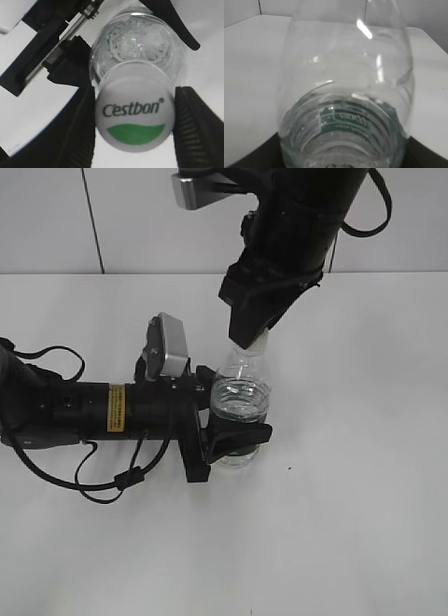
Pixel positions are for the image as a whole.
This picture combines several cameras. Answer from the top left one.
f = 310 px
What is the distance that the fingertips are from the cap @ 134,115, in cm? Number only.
0.9
